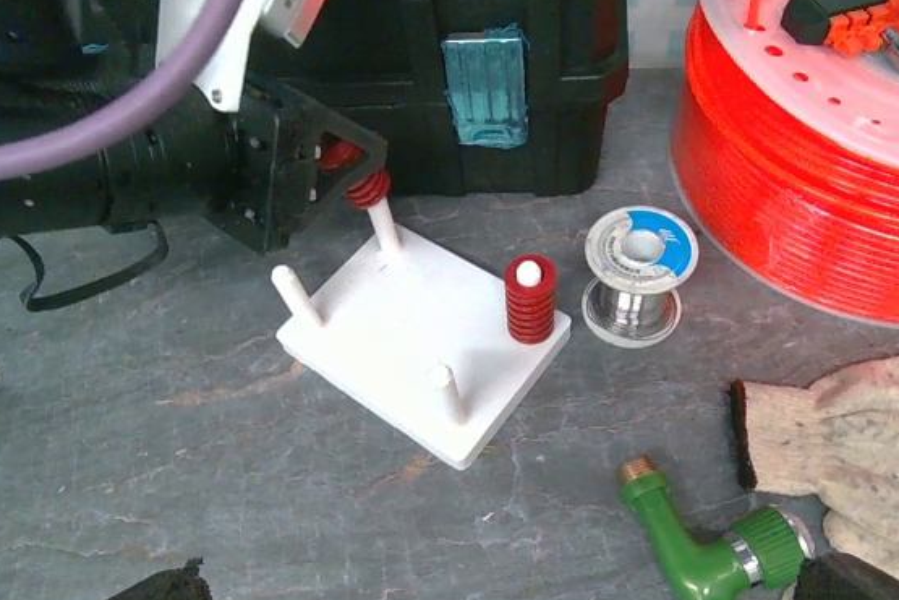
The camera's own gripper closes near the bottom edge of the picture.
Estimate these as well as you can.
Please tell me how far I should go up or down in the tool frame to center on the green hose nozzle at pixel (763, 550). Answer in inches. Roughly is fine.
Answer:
6 inches down
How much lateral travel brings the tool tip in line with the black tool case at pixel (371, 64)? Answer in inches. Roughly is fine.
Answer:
3 inches to the left
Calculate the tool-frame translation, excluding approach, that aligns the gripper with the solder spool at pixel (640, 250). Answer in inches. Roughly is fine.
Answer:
3 inches to the right / 1 inch down
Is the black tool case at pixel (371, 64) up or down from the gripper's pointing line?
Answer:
up
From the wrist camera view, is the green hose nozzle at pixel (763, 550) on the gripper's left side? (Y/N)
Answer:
N
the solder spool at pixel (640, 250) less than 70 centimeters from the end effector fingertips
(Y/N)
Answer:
Y
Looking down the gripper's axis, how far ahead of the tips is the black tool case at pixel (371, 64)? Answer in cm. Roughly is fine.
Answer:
34 centimeters
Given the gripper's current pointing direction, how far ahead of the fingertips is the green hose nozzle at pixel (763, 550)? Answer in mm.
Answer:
168 millimeters
